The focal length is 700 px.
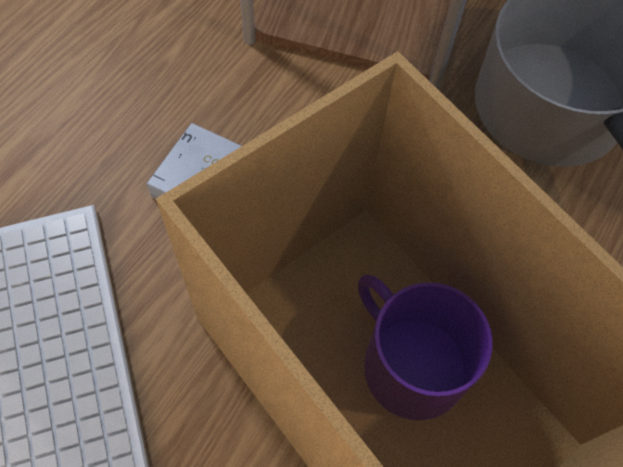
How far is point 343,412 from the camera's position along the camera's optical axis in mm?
593

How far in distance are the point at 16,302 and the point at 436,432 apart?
38.0cm

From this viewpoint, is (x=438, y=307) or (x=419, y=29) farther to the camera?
(x=419, y=29)

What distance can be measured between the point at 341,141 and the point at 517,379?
26.8 cm

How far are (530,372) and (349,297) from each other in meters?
0.171

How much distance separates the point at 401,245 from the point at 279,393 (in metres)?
0.237

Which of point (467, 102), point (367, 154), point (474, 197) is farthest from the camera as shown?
point (467, 102)

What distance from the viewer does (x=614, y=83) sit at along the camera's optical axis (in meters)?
0.761

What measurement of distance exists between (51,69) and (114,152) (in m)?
0.131

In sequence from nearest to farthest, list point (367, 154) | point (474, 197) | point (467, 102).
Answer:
1. point (474, 197)
2. point (367, 154)
3. point (467, 102)

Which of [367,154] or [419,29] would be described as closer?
[367,154]

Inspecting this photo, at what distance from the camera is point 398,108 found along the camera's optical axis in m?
0.522

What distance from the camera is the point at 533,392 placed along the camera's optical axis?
0.603m

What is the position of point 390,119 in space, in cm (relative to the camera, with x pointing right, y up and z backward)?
(6.2, 8.9, -54.0)

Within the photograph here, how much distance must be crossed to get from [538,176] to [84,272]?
453 millimetres

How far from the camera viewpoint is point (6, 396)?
0.581m

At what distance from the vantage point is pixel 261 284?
0.643 m

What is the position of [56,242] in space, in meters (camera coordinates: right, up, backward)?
(-0.232, -0.008, -0.641)

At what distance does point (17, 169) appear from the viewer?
694mm

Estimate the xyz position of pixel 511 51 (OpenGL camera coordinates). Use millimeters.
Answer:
(225, 205, -777)

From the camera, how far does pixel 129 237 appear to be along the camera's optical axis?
0.664 metres

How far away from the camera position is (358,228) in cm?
67.3
